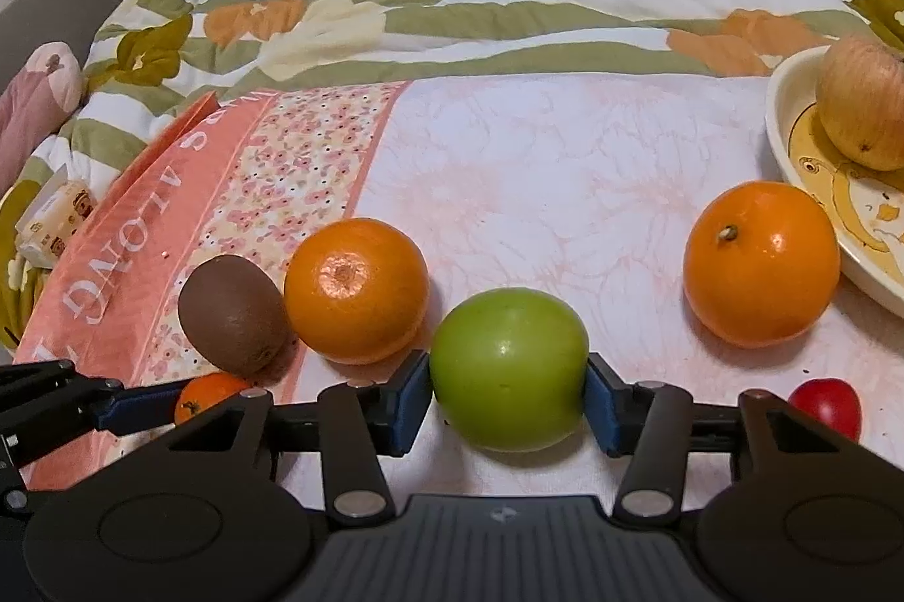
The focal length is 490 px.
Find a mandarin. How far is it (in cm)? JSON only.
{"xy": [357, 279], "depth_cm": 17.1}
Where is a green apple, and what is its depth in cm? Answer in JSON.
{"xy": [510, 353], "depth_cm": 12.3}
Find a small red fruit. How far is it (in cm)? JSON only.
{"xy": [830, 400], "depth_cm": 13.2}
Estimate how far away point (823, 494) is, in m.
0.05
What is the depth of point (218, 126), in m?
0.32
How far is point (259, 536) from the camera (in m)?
0.05
